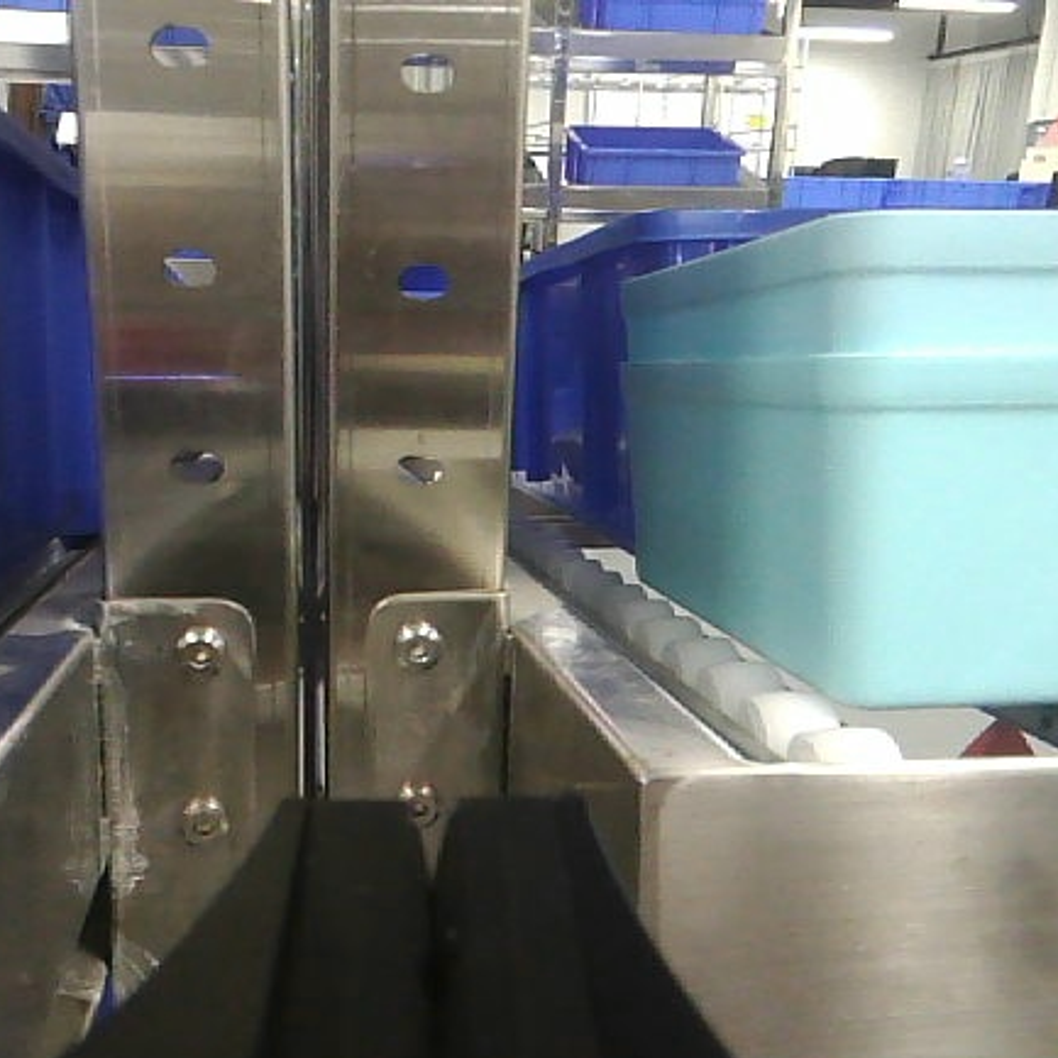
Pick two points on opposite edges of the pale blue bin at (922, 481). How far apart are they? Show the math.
Real size ≈ 13.1 cm
Edge pixels: (922, 213), (922, 704)
Apparent size = 704 - 213 = 491 px
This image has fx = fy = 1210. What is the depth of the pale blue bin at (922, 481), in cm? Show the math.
Depth = focal length · real size / apparent size = 1210 · 13.1 / 491 = 32.3 cm
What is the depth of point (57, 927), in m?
0.262
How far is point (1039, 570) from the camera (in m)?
0.329
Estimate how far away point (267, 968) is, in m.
0.084
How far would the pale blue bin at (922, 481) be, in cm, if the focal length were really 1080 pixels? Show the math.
Depth = focal length · real size / apparent size = 1080 · 13.1 / 491 = 28.8 cm
